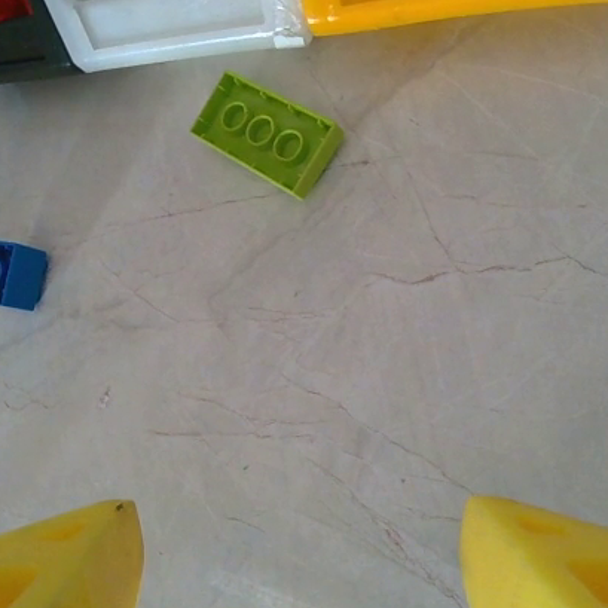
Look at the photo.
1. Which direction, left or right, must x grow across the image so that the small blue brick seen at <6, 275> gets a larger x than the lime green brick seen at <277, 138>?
left
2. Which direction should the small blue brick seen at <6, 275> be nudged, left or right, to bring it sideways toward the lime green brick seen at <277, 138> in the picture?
right
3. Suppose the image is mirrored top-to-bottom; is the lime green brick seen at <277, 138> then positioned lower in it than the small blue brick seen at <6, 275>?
yes
